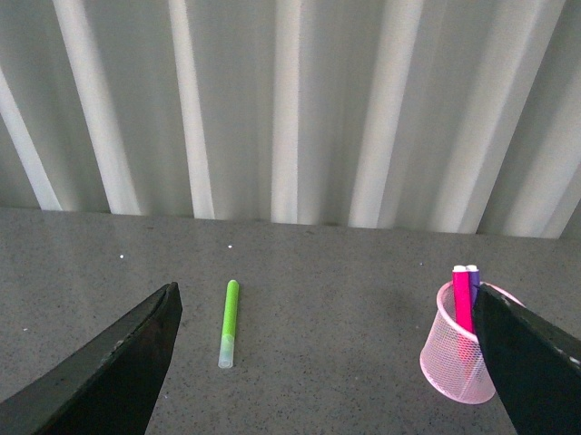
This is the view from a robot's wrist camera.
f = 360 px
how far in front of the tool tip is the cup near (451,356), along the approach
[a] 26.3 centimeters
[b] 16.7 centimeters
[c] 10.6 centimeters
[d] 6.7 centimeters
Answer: [b] 16.7 centimeters
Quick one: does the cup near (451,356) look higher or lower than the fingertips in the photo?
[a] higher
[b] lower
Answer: [b] lower
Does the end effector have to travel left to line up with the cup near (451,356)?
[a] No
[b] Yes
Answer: [a] No
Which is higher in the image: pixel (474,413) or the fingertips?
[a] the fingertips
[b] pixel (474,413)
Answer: [a] the fingertips
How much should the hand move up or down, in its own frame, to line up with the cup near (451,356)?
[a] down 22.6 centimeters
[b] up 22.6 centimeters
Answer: [a] down 22.6 centimeters
